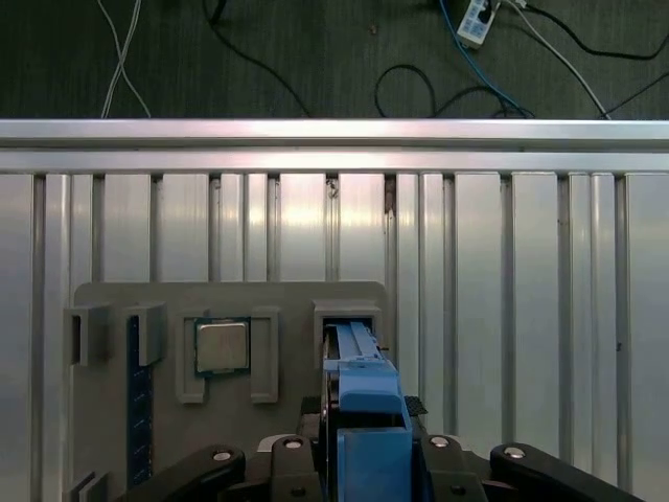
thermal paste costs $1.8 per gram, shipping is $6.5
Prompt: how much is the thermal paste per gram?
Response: the thermal paste is $1.8 per gram.

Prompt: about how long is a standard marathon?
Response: about 42.2 km

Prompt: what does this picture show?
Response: a robot gripper with blue parts reaches over a grey fixture holding a square chip and a ram-like stick, on a ribbed metal table.

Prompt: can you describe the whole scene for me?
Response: a grey fixture with raised holders sits on a ribbed silver metal surface, with a square metal-topped chip and a long blue circuit stick in it. a black gripper with a blue part comes in from the bottom edge. beyond the table there's a dark floor with several loose cables and what looks like a white power strip.

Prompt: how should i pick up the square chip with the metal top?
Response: gently, by its edges

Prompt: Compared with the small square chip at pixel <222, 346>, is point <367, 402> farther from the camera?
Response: No.

